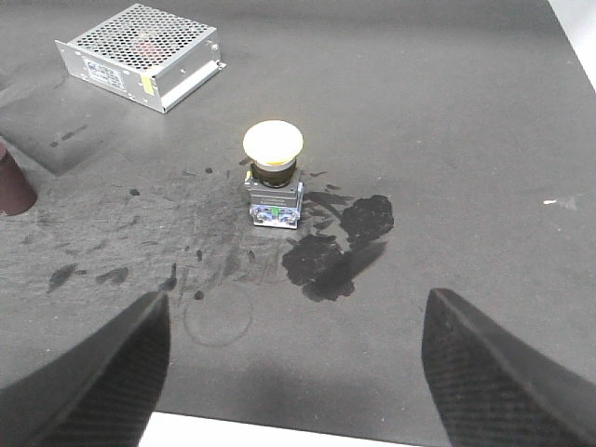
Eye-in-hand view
Could you tell me how far apart point (114, 116) and point (292, 403) really are? Use m. A rough figure will do. Digits only.
0.31
What is the depth value of point (462, 142)? Use m. A rough figure will do. Digits only.
0.40
which is nearer, point (114, 116) or point (32, 204)
point (32, 204)
0.2m — is point (55, 258) closer than that to the camera?
no
nearer the camera? point (212, 330) or point (17, 60)
point (212, 330)
